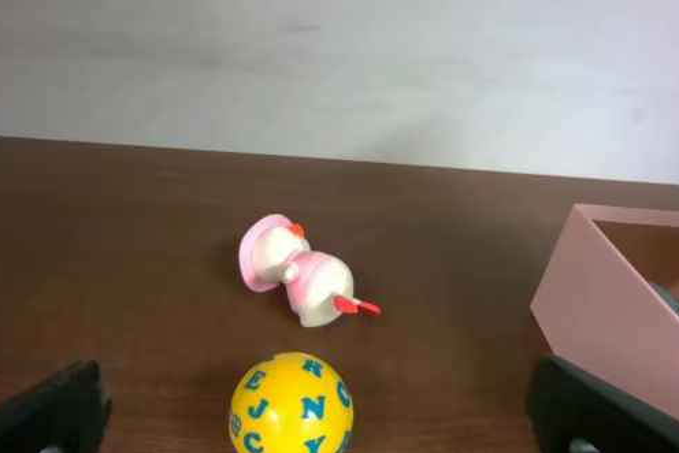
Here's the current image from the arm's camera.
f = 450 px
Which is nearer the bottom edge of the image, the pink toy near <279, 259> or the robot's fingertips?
The robot's fingertips.
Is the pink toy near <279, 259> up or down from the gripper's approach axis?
Down.
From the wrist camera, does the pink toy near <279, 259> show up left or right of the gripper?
Left.
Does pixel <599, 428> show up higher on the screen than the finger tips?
No.
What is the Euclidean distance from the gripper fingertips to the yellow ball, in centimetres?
14 cm.
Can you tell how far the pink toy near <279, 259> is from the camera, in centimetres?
35 cm.
